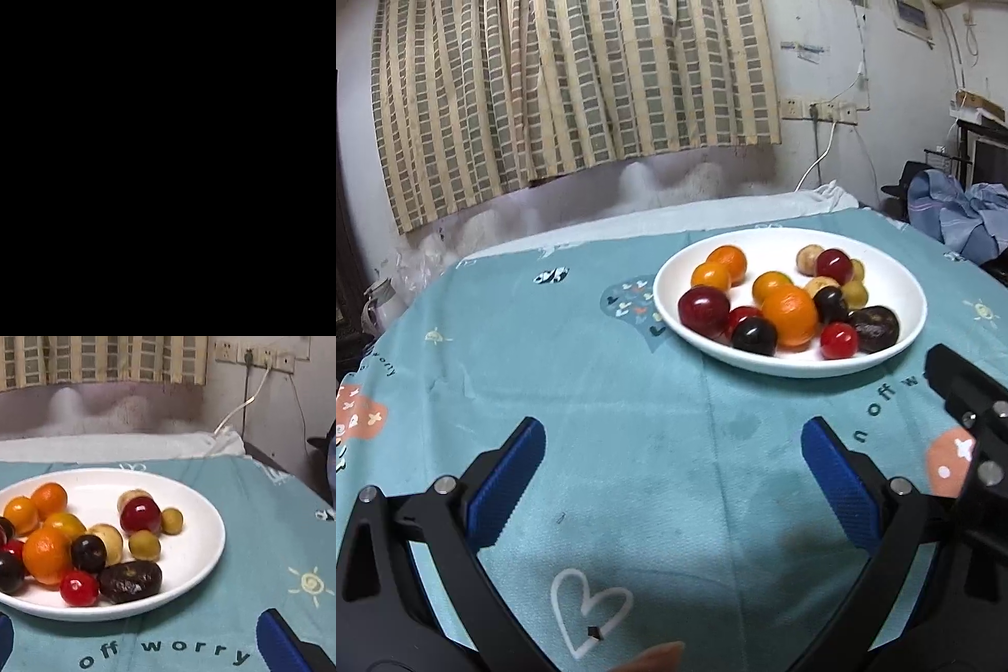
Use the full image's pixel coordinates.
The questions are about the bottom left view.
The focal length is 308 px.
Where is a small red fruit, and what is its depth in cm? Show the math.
Position in the image: (77, 587)
Edges: (59, 588), (99, 588)
Size in the image = 99 − 59 = 40 px
True size ≈ 2.9 cm
Distance from the camera = focal length × true size ÷ size in the image = 308 × 2.9 ÷ 40 = 22.3 cm
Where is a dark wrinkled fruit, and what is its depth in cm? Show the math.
Position in the image: (130, 582)
Edges: (100, 587), (162, 575)
Size in the image = √((162 − 100)² + (587 − 575)²) = 63 px
True size ≈ 4.6 cm
Distance from the camera = focal length × true size ÷ size in the image = 308 × 4.6 ÷ 63 = 22.5 cm
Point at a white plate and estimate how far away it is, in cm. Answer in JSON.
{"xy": [191, 511], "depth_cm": 33.0}
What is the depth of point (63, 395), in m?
1.011
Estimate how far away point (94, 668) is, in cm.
18.3
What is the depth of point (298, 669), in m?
0.068
